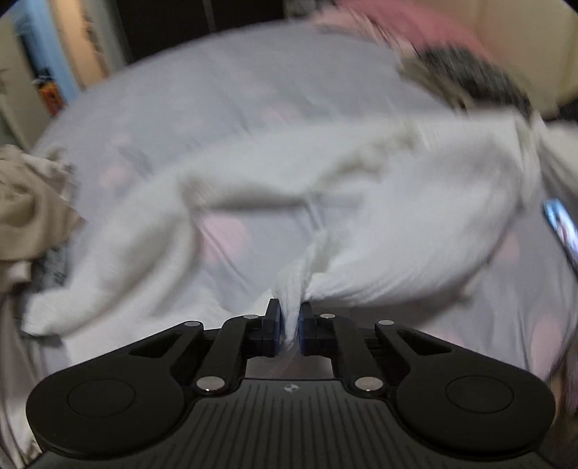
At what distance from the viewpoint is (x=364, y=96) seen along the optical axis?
0.516 meters

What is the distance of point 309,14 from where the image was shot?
131.3cm

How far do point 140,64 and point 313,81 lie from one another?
105.8 cm

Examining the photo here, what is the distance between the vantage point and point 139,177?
1.330ft

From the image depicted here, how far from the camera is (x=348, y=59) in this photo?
676 millimetres

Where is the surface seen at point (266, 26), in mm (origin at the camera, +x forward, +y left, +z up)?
(1106, 140, 1179)

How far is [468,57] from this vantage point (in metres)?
0.474

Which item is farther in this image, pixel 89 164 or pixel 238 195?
pixel 89 164

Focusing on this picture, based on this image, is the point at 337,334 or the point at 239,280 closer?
the point at 337,334

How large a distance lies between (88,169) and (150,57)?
1.795 m

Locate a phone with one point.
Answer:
(562, 224)

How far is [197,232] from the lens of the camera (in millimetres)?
318

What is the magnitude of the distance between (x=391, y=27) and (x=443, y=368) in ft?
3.682

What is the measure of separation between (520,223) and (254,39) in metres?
1.166

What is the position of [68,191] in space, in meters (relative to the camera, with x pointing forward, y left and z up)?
(0.367, 0.415, 0.098)

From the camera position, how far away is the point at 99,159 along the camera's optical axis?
0.472 meters

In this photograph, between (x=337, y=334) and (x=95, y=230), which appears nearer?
(x=337, y=334)

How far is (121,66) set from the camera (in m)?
1.415
